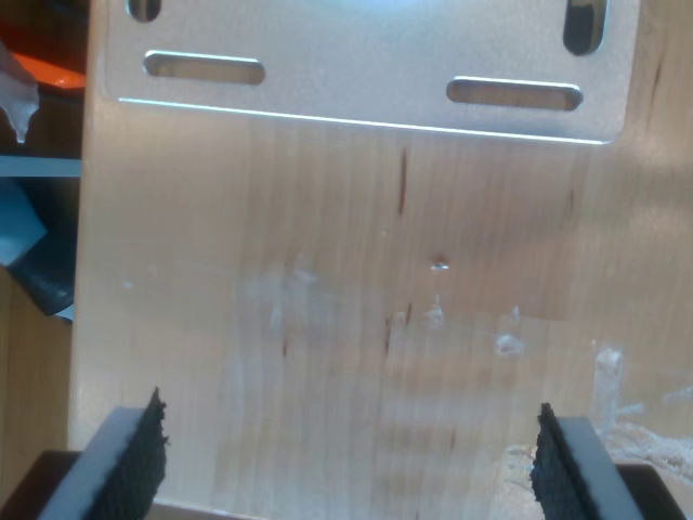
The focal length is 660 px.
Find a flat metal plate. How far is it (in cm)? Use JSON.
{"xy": [368, 76], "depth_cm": 15.6}
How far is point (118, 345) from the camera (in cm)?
17.8
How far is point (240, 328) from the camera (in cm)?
17.3
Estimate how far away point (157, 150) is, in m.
0.169
